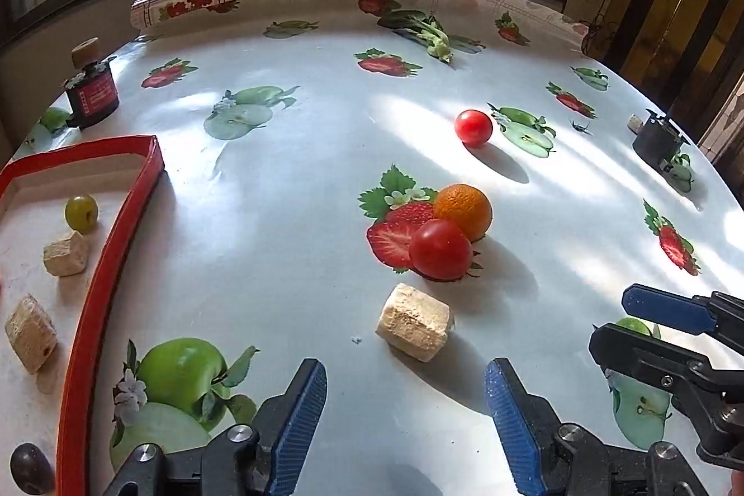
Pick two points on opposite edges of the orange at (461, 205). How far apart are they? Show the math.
True size: about 3.5 cm
Endpoints: (440, 191), (489, 225)
Apparent size = sqrt((489 - 440)^2 + (225 - 191)^2) = 60 px
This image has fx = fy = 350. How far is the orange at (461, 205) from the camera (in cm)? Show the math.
Depth = focal length * true size / apparent size = 350 * 3.5 / 60 = 20.4 cm
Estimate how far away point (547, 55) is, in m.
0.526
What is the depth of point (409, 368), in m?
0.160
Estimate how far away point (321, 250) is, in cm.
18.8
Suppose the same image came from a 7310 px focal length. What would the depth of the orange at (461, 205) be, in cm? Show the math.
Depth = focal length * true size / apparent size = 7310 * 3.5 / 60 = 426.4 cm
